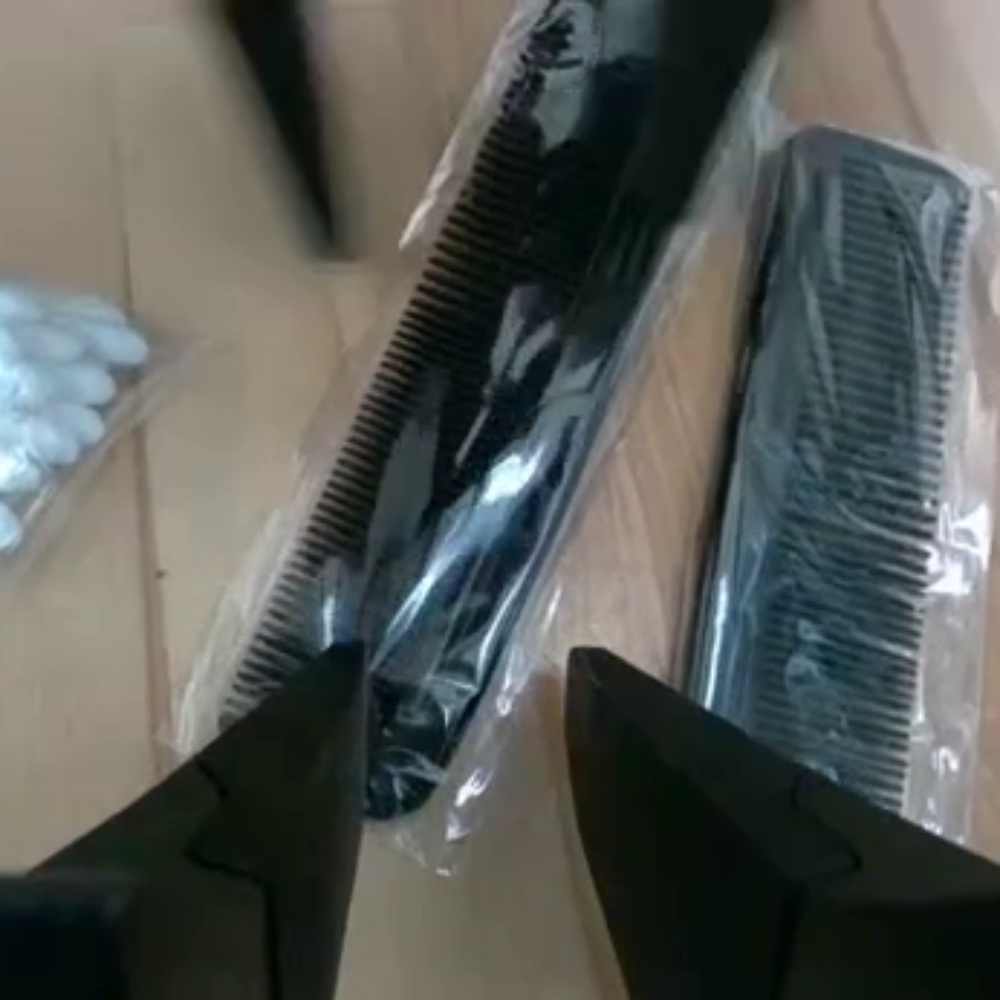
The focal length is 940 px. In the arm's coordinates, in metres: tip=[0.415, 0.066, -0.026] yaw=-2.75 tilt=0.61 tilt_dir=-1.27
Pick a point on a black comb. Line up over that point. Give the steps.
Black comb: at (429, 536)
Spot straight below the gripper: (465, 684)
Offset right in the image ≈ -0.005 m
Offset up in the image ≈ 0.017 m
Image right, in the arm's axes = (cos(yaw), sin(yaw)) = (cos(-2.75), sin(-2.75)) = (-0.924, -0.382)
Image up, in the arm's axes = (-sin(yaw), cos(yaw)) = (0.382, -0.924)
Move = offset right * image right + offset up * image up = -0.005 * (-0.924, -0.382) + 0.017 * (0.382, -0.924) = (0.011, -0.014) m
Target = tip + move = (0.415, 0.066) + (0.011, -0.014) = (0.426, 0.052) m
Distance to move = sqrt(0.011^2 + (-0.014)^2) = 0.018 m
Lined up to begin with (within 0.02 m)? 0.018 < 0.02, so yes
